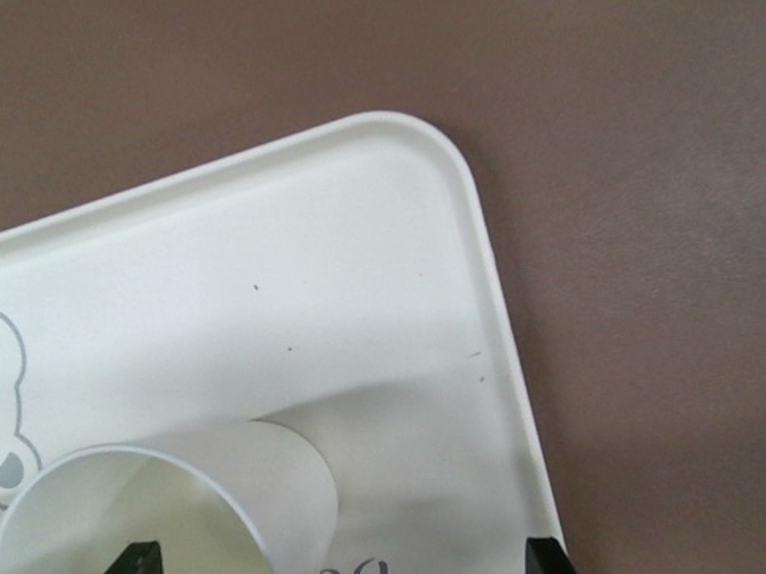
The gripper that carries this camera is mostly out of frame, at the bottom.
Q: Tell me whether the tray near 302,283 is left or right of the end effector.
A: From what I can see, left.
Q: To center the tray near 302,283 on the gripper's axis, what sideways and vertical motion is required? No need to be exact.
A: Shift 0.02 m left and 0.07 m up.
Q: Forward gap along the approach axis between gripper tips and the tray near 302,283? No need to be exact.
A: Approx. 0.06 m.
